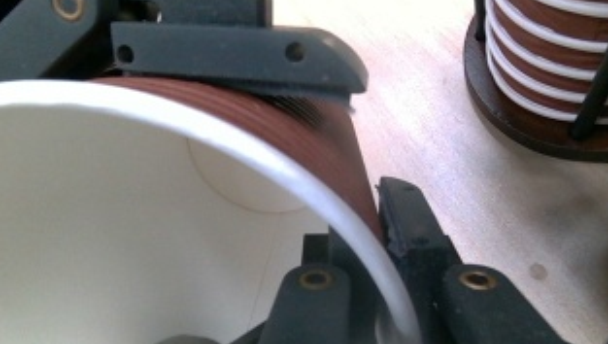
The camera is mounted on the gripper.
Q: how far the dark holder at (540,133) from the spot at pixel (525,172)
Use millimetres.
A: Looks like 17 mm.
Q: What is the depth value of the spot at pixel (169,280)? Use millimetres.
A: The depth is 151 mm.
